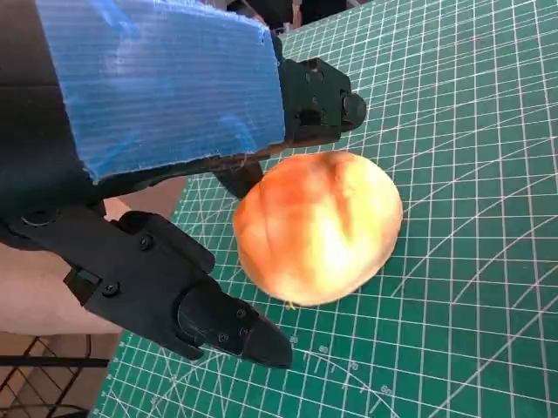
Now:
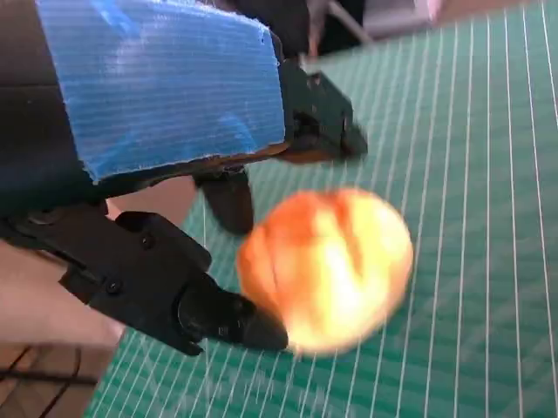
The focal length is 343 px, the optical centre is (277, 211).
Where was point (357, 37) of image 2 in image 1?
[343, 1]
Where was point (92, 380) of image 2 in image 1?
[105, 360]
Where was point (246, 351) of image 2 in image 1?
hidden
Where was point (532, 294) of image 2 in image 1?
[518, 236]
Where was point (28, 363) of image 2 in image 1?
[41, 348]
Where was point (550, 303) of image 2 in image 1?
[535, 243]
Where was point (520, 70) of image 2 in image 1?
[506, 17]
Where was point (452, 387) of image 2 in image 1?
[446, 327]
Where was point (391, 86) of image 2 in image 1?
[378, 45]
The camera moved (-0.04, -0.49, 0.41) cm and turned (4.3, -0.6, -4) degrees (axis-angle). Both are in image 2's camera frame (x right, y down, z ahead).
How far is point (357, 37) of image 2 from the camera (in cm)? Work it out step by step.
Same point in image 1: (343, 1)
Lens distortion: small
Without the rotation = (343, 1) rotated by (-4.3, 0.6, 4) degrees = (357, 39)
Shift in y = 39 − 37 = 2 px, too small to triangulate
Estimated depth ≈ 125.5 cm
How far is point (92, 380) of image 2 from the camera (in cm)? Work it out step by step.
Same point in image 1: (105, 360)
Lens distortion: small
Without the rotation = (105, 360) rotated by (-4.3, 0.6, 4) degrees = (92, 378)
Shift in y = 378 − 380 = -2 px, too small to triangulate
Estimated depth ≈ 90.0 cm
